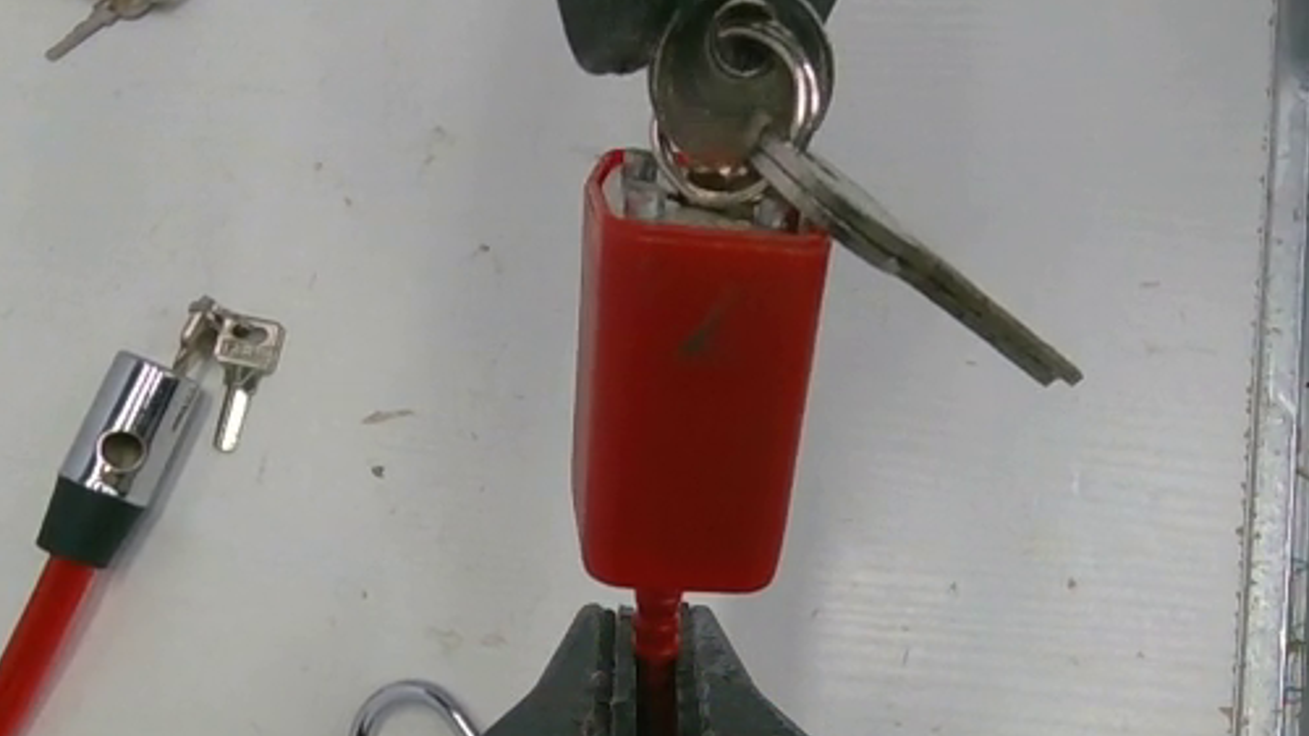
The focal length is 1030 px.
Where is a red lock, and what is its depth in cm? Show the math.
Location: (700, 302)
Endpoints: (578, 366), (808, 384)
Span in pixels = √((808 − 578)² + (384 − 366)²) = 231 px
True span ≈ 1.8 cm
Distance = focal length × true span ÷ span in pixels = 1030 × 1.8 ÷ 231 = 8.0 cm
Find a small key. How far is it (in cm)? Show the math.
Location: (247, 352)
Endpoints: (228, 452), (253, 318)
Span in pixels = √((253 − 228)² + (452 − 318)²) = 136 px
True span ≈ 4.1 cm
Distance = focal length × true span ÷ span in pixels = 1030 × 4.1 ÷ 136 = 31.1 cm
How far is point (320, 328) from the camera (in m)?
0.31
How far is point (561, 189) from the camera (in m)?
0.30
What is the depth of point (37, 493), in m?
0.31
